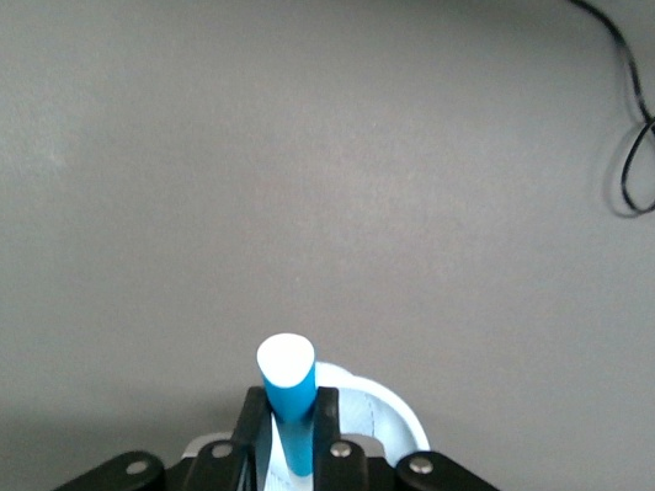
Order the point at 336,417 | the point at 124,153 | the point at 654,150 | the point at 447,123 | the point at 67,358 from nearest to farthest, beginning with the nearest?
the point at 336,417 → the point at 67,358 → the point at 124,153 → the point at 447,123 → the point at 654,150

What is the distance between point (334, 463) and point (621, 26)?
420 mm

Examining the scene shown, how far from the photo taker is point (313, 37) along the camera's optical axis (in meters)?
0.341

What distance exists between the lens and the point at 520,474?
326 mm

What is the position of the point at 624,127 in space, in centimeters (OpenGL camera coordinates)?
(22.9, 9.1, -37.3)

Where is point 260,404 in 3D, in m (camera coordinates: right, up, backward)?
(-0.021, -0.050, -0.148)

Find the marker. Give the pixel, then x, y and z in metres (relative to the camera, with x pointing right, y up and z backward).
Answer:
(287, 404), at (-0.012, -0.046, -0.136)

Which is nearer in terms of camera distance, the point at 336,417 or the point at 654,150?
the point at 336,417

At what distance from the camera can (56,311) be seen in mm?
291

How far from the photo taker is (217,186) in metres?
0.317

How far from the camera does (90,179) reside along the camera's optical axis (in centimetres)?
30.5

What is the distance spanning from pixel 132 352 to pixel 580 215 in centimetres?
32.9

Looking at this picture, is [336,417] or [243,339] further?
[243,339]

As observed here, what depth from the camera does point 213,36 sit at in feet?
1.082

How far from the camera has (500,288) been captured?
0.340 metres

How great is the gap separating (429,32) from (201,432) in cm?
32.2

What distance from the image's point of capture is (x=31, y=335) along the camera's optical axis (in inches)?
11.31

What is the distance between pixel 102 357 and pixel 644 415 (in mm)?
378
